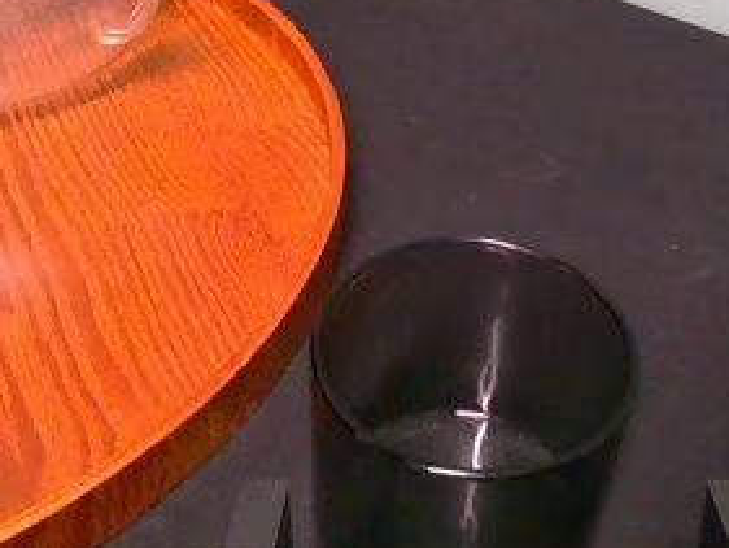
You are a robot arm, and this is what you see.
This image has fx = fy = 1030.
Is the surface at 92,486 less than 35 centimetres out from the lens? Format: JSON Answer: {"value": true}
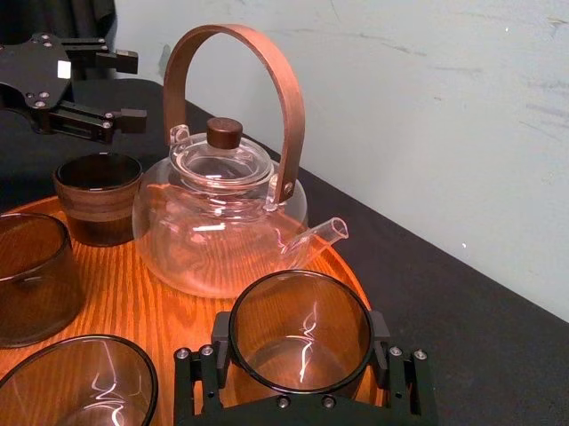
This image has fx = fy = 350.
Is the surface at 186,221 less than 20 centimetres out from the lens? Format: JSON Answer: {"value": false}
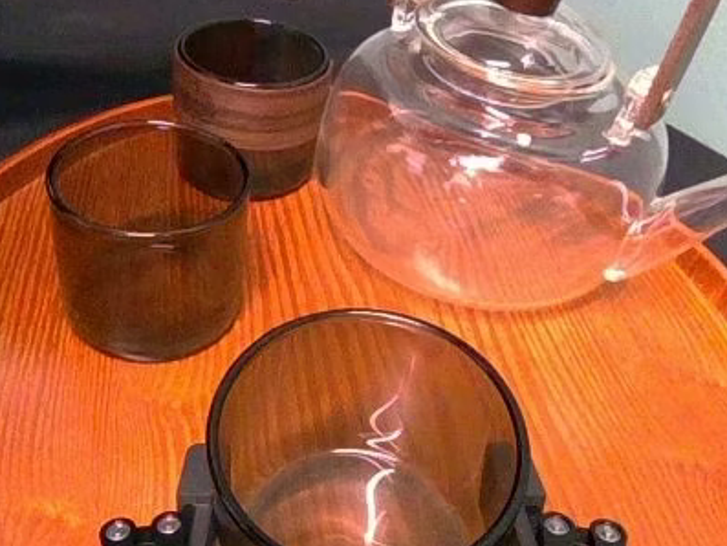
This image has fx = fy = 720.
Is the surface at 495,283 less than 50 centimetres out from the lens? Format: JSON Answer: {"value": true}
